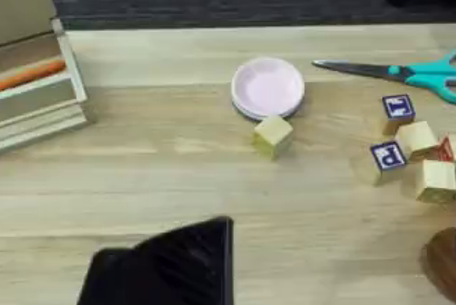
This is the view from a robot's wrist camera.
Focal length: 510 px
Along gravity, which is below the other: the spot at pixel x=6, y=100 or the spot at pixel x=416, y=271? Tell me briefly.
The one that's lower is the spot at pixel x=416, y=271.

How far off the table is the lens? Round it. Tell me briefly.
The lens's height over the table is 45 cm.

